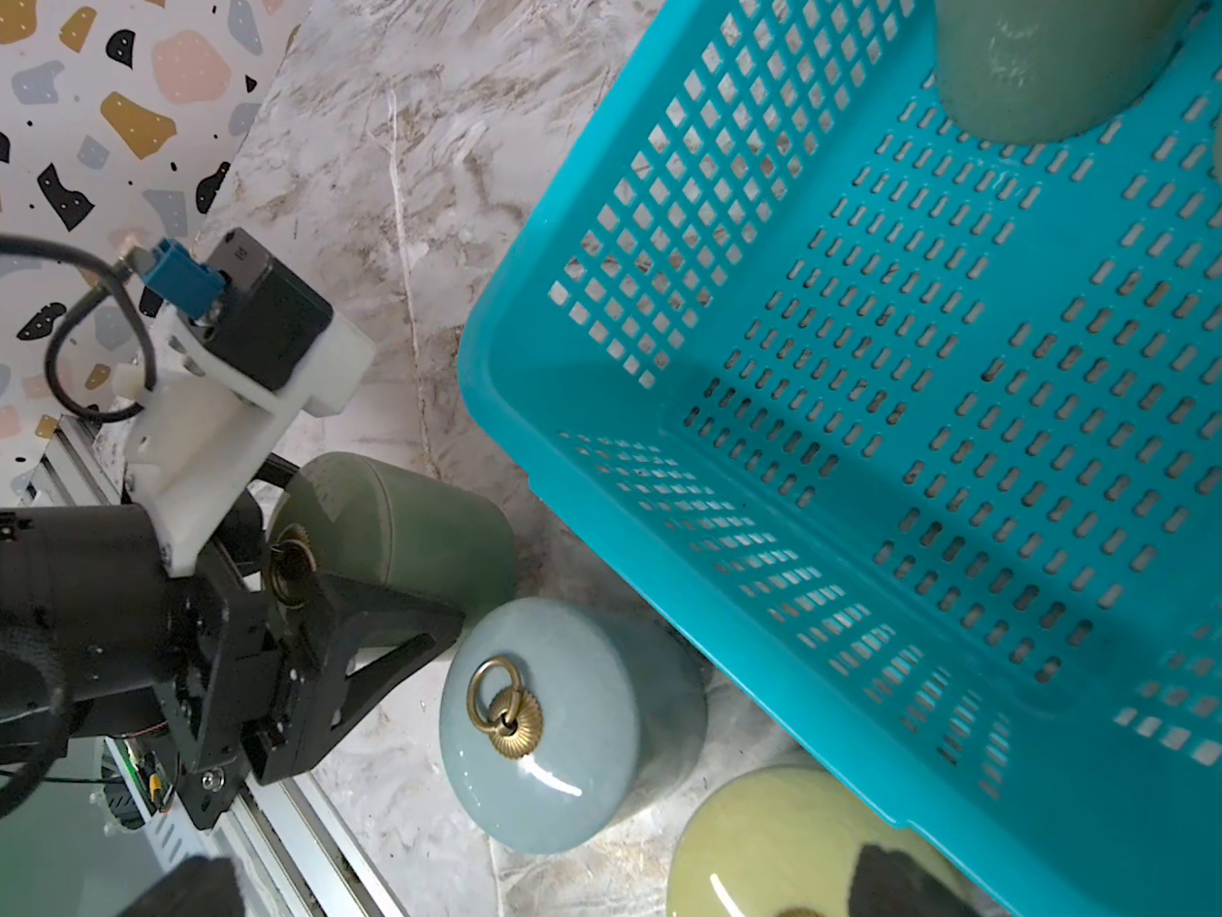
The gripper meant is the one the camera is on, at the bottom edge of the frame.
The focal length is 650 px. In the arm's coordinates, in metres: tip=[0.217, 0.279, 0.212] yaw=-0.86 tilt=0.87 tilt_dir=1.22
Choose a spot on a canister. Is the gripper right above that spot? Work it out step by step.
Canister: pixel (572, 702)
Spot straight below the gripper: (744, 802)
Error right in the picture ≈ -0.053 m
Error up in the picture ≈ 0.026 m
Picture right, in the arm's axes = (cos(yaw), sin(yaw)) = (cos(-0.86), sin(-0.86)) = (0.652, -0.758)
Picture up, in the arm's axes = (-sin(yaw), cos(yaw)) = (0.758, 0.652)
Move = error right · picture right + error up · picture up = -0.053 · (0.652, -0.758) + 0.026 · (0.758, 0.652) = (-0.015, 0.057) m
Target = tip + move = (0.217, 0.279) + (-0.015, 0.057) = (0.202, 0.336) m
Distance to move = √((-0.015)² + 0.057²) = 0.059 m
Lined up (within 0.02 m)? 0.059 ≥ 0.02, so no
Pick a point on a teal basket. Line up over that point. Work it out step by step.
Teal basket: pixel (1031, 455)
Spot straight below the gripper: (744, 802)
Error right in the picture ≈ 0.091 m
Error up in the picture ≈ 0.109 m
Picture right, in the arm's axes = (cos(yaw), sin(yaw)) = (cos(-0.86), sin(-0.86)) = (0.652, -0.758)
Picture up, in the arm's axes = (-sin(yaw), cos(yaw)) = (0.758, 0.652)
Move = error right · picture right + error up · picture up = 0.091 · (0.652, -0.758) + 0.109 · (0.758, 0.652) = (0.142, 0.002) m
Target = tip + move = (0.217, 0.279) + (0.142, 0.002) = (0.359, 0.281) m
Distance to move = √(0.142² + 0.002²) = 0.142 m
Lined up before moving (within 0.02 m)? 0.142 ≥ 0.02, so no
